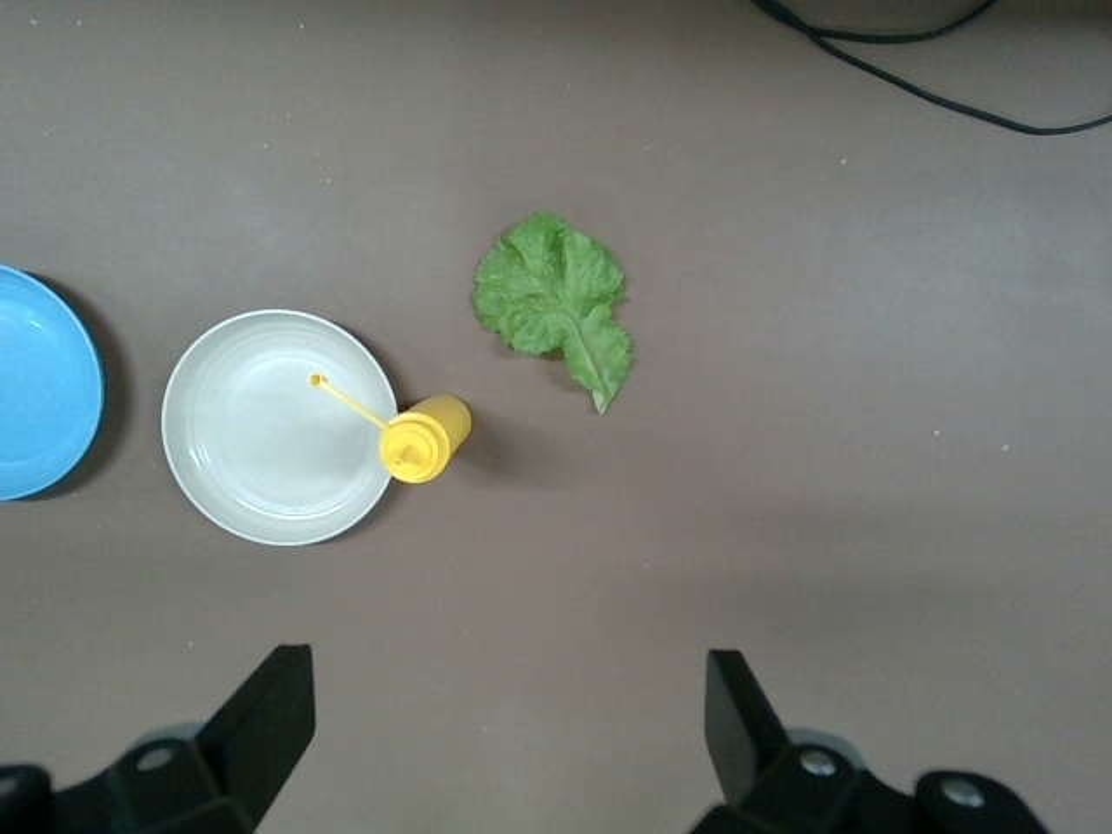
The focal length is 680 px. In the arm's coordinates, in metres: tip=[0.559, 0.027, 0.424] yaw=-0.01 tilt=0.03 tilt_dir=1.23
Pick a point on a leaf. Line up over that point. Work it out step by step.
Leaf: pixel (546, 282)
Where the gripper would land: (539, 444)
Error right in the picture ≈ 0.009 m
Error up in the picture ≈ 0.138 m
Picture right, in the arm's axes = (cos(yaw), sin(yaw)) = (cos(-0.01), sin(-0.01)) = (1.000, -0.010)
Picture up, in the arm's axes = (-sin(yaw), cos(yaw)) = (0.010, 1.000)
Move = error right · picture right + error up · picture up = 0.009 · (1.000, -0.010) + 0.138 · (0.010, 1.000) = (0.010, 0.138) m
Target = tip + move = (0.559, 0.027) + (0.010, 0.138) = (0.569, 0.165) m
Length of the move = √(0.010² + 0.138²) = 0.138 m
Lined up to begin with (within 0.02 m)? 0.138 ≥ 0.02, so no
